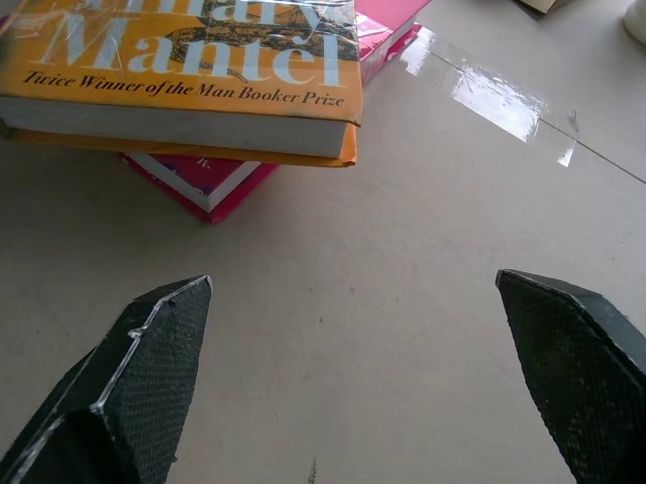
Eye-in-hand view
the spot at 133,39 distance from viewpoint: 161 mm
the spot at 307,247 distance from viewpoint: 192 mm
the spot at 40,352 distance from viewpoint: 145 mm
